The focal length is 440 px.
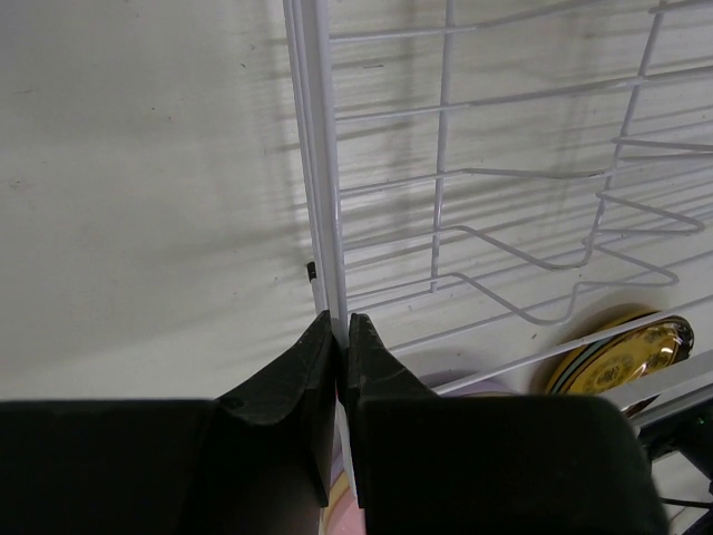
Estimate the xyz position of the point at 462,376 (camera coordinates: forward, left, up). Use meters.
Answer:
(0.350, -0.083, -0.082)

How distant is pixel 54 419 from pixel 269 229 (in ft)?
0.62

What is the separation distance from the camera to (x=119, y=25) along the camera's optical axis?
15.4 cm

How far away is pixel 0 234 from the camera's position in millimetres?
177

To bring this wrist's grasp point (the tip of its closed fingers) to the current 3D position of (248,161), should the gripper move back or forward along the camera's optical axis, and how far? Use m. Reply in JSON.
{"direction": "forward", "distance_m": 0.047}

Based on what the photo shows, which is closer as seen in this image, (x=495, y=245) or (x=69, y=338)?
(x=69, y=338)

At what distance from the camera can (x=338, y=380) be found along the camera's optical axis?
0.418 ft

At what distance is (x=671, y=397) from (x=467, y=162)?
52.6cm

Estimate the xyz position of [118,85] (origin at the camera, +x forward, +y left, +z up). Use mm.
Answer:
(164, 91, 71)

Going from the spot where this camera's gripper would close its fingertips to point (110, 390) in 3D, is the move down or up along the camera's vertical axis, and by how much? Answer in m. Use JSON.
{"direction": "down", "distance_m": 0.048}

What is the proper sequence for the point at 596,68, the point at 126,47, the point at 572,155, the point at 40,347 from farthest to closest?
1. the point at 572,155
2. the point at 596,68
3. the point at 40,347
4. the point at 126,47

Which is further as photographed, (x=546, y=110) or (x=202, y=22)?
(x=546, y=110)

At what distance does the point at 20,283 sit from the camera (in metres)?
0.19

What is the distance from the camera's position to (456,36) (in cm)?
19.9

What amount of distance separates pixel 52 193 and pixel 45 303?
0.06 meters

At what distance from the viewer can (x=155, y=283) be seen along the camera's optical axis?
213 millimetres

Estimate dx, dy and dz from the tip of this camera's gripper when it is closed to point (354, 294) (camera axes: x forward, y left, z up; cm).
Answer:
(11.3, -0.3, 0.4)

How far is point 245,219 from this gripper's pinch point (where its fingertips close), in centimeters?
9.0

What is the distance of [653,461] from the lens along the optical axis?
61.3 cm

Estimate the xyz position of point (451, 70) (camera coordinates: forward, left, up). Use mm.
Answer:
(207, -44, 97)

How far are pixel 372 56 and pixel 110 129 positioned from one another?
0.370 ft

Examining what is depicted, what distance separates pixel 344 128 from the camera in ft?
0.67

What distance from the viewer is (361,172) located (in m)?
0.22

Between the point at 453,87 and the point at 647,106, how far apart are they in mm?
140

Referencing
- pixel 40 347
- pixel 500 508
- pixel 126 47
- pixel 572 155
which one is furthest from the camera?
pixel 572 155

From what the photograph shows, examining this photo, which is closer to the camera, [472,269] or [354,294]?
[354,294]

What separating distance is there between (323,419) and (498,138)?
0.640ft
